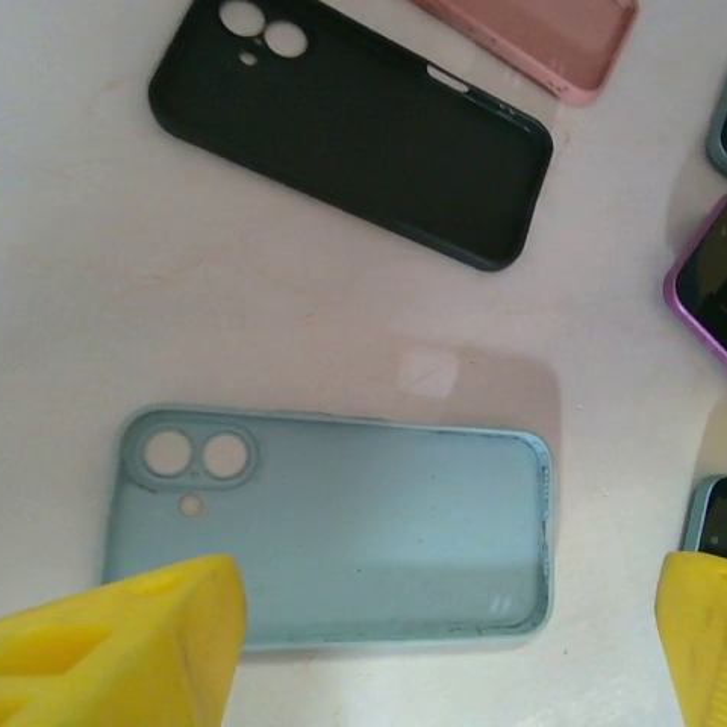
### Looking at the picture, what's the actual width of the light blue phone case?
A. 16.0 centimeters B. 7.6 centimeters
B

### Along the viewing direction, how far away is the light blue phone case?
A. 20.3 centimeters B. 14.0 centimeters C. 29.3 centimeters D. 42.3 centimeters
A

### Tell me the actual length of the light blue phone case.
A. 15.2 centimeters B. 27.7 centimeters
A

